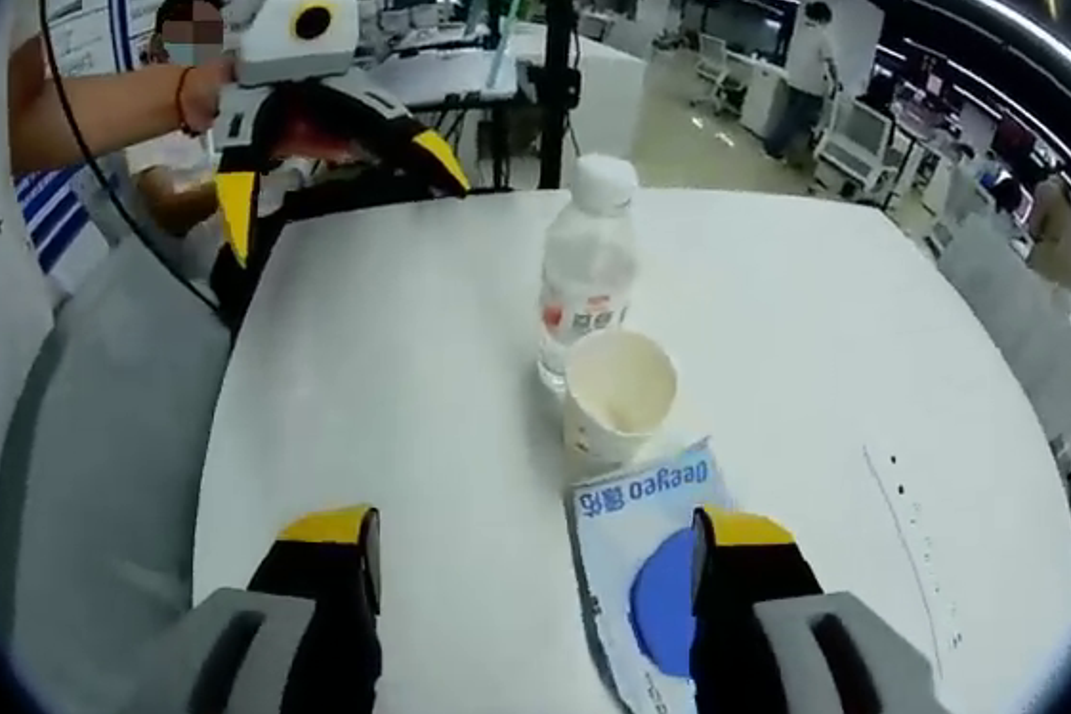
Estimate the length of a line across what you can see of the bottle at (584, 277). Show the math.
True size ≈ 5.5 cm
Edge pixels: (540, 274), (633, 282)
Apparent size = √((633 - 540)² + (282 - 274)²) = 93 px
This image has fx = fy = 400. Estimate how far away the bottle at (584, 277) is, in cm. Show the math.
Distance from the camera = focal length × true size / apparent size = 400 × 5.5 / 93 = 23.7 cm
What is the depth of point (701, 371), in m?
0.327
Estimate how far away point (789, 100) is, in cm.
248.8
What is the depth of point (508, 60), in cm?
53.9
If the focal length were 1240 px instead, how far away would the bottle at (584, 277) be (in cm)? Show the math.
Distance from the camera = focal length × true size / apparent size = 1240 × 5.5 / 93 = 73.3 cm
